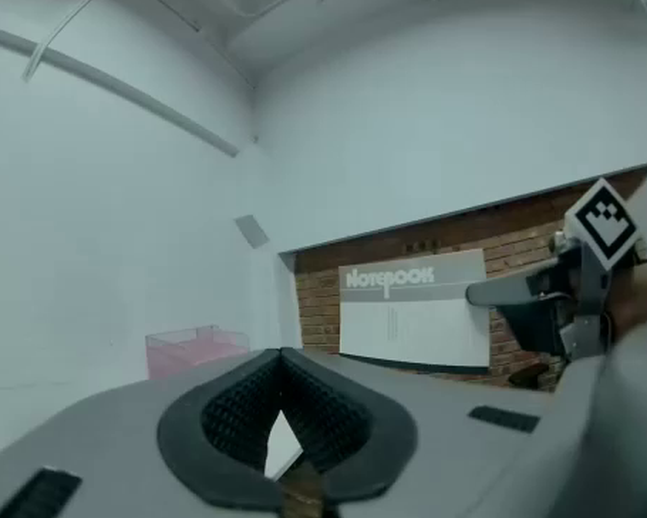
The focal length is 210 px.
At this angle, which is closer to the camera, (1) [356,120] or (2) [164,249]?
(2) [164,249]

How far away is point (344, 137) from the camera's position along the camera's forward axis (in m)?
1.140

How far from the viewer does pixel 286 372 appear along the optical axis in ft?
0.322

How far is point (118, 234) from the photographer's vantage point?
559 millimetres

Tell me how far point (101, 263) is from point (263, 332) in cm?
87.8

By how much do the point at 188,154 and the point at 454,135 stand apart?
53.71 inches

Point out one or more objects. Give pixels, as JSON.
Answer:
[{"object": "notebook", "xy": [415, 315]}]

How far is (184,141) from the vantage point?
879 millimetres

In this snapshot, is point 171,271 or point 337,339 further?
point 337,339

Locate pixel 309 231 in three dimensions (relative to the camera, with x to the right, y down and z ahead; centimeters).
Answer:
(-7.6, -15.4, 117.5)

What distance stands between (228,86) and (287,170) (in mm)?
822

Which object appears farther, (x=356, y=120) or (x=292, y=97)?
(x=292, y=97)

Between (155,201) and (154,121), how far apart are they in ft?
1.423

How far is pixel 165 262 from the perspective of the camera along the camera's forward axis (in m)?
0.732

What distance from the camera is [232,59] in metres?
1.187

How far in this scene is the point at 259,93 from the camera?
1.425 metres

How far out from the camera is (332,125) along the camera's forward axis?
1174mm

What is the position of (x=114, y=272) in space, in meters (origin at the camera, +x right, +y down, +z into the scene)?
(-0.721, 0.055, 0.531)
